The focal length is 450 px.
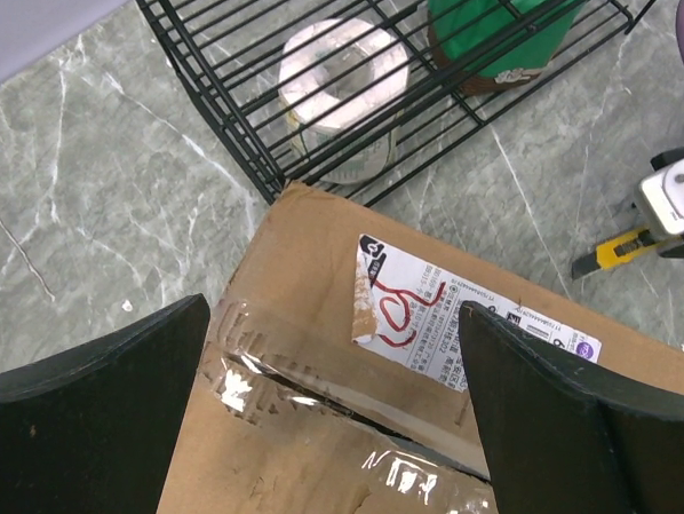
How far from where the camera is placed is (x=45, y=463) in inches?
2.85

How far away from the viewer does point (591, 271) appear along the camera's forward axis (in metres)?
0.409

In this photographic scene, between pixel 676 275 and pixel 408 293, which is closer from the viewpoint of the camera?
pixel 408 293

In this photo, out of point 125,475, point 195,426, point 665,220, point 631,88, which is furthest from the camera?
point 631,88

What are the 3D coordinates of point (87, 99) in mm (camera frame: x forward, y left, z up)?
(450, 257, 159)

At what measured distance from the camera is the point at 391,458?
19.5 cm

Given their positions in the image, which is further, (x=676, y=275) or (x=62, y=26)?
(x=62, y=26)

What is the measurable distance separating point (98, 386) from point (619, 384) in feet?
0.322

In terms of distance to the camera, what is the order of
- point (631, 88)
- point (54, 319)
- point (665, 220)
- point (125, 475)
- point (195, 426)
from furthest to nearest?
point (631, 88), point (54, 319), point (665, 220), point (195, 426), point (125, 475)

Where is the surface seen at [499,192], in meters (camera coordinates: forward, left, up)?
(0.429, -0.152, 0.062)

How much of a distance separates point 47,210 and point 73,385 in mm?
418

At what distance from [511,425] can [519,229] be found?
35.1 cm

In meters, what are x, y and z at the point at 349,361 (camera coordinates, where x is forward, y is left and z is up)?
(0.205, -0.003, -0.048)

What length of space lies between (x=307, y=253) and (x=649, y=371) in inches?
6.78

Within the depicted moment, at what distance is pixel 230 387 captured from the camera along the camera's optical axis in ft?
0.663

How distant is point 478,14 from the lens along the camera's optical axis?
0.350 metres

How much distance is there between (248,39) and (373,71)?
0.201 meters

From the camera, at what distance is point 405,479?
0.193 metres

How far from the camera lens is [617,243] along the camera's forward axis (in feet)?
1.290

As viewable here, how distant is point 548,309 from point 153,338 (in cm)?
18.0

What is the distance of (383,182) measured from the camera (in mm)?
431

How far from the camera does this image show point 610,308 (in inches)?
15.84

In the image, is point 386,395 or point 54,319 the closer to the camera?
point 386,395
